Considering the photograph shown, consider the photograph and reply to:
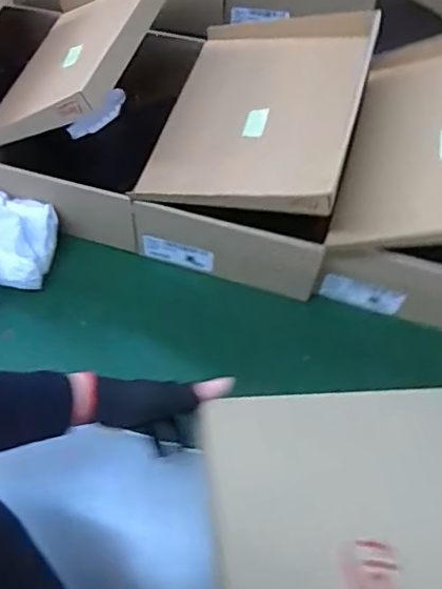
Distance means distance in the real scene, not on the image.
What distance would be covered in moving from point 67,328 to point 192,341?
0.17 m

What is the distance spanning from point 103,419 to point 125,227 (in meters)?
0.32

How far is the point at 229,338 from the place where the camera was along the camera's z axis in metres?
0.83

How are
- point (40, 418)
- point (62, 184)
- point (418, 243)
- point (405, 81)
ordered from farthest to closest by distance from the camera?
point (405, 81)
point (62, 184)
point (418, 243)
point (40, 418)

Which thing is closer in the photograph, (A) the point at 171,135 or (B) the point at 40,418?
(B) the point at 40,418

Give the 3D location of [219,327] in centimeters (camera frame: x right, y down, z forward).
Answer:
(-0.4, 4.5, 83.6)

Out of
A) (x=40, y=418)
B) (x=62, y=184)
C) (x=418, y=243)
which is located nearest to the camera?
(x=40, y=418)

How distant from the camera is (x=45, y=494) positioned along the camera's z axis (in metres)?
0.65

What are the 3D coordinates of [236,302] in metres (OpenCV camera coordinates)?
(0.019, 0.010, 0.843)

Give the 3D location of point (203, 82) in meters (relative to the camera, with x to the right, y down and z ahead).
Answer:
(-0.026, -0.312, 0.867)

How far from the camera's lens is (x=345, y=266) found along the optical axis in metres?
0.79

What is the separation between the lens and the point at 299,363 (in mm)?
810

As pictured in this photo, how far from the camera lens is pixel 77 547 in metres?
0.64

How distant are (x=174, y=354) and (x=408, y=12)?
2.735 feet

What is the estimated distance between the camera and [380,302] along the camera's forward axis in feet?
2.73

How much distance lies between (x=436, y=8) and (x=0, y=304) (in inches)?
31.74

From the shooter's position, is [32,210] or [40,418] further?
[32,210]

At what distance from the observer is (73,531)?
2.122 feet

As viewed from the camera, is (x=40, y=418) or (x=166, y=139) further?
(x=166, y=139)

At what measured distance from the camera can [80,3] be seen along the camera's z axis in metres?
0.93

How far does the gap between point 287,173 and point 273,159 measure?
38 mm

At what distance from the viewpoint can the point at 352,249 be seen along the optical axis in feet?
2.41

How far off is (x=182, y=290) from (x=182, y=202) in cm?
16.3
